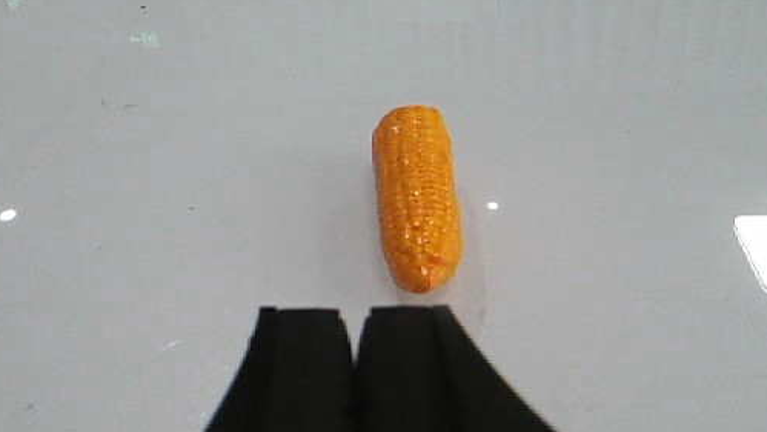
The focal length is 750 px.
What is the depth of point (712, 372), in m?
0.31
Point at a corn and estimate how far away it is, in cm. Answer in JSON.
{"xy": [417, 196], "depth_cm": 36.3}
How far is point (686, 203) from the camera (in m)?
0.41
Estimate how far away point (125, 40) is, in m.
0.68
